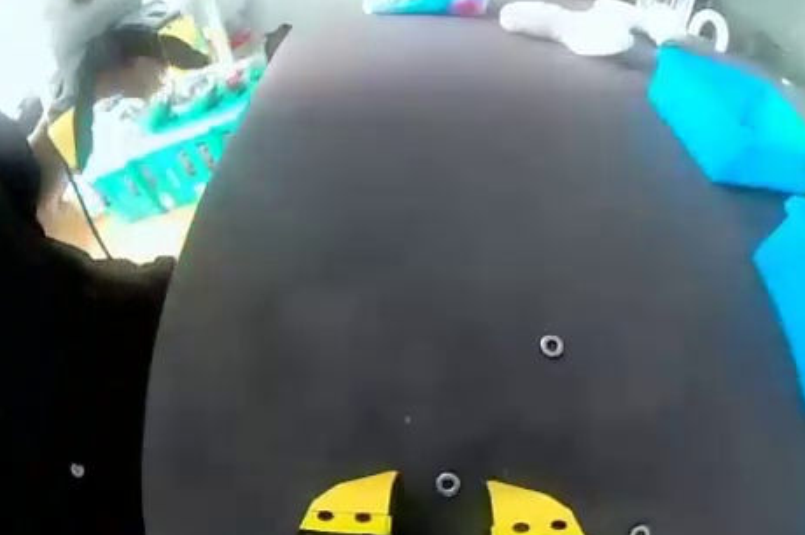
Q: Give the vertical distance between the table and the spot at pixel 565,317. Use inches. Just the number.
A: 0.0
